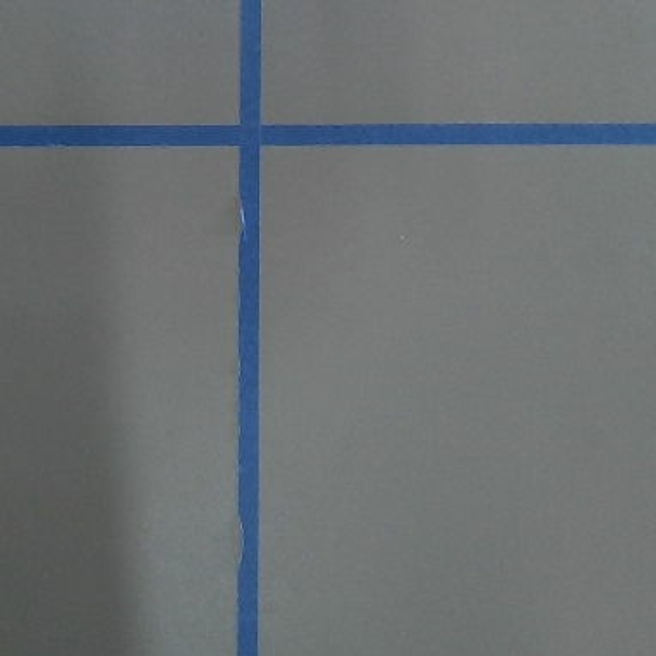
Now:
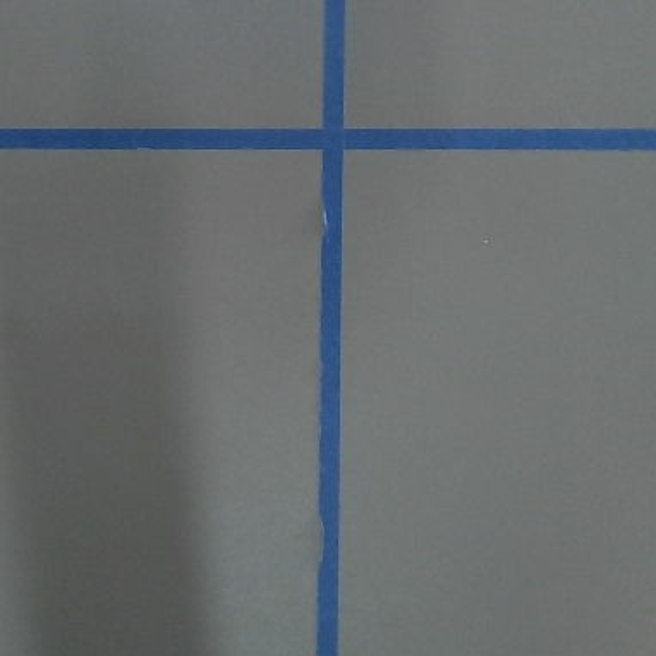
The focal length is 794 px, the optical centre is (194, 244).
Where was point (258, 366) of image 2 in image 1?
[176, 366]
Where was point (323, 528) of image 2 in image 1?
[243, 528]
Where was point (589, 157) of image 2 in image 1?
[503, 153]
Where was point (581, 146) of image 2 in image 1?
[495, 142]
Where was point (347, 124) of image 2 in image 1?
[264, 120]
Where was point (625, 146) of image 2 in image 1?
[538, 142]
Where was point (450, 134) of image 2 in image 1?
[367, 130]
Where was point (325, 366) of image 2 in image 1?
[244, 365]
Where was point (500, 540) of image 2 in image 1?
[418, 535]
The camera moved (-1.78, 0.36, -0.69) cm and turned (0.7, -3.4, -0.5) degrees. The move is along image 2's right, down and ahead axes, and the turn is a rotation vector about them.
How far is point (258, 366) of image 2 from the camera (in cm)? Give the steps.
Match in image 1: (176, 366)
Lens distortion: small
Corrected for the turn = (176, 366) rotated by (-0.7, 3.4, 0.5) degrees = (222, 376)
Parallax in x = 222 - 258 = -36 px
Pixels from centre = 222 - 194 = 28 px
Depth = (focal length * move right - pixels from centre * move ahead) / parallax = (794 * (-1.78) - 28 * (-0.69)) / (-36) = (-1413.32 - (-19.32)) / (-36) = -1394 / (-36) = 38.7 cm
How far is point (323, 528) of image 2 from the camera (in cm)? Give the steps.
Match in image 1: (243, 528)
Lens distortion: small
Corrected for the turn = (243, 528) rotated by (-0.7, 3.4, 0.5) degrees = (288, 541)
Parallax in x = 288 - 323 = -35 px
Pixels from centre = 288 - 194 = 94 px
Depth = (focal length * move right - pixels from centre * move ahead) / parallax = (794 * (-1.78) - 94 * (-0.69)) / (-35) = (-1413.32 - (-64.86)) / (-35) = -1348.46 / (-35) = 38.5 cm
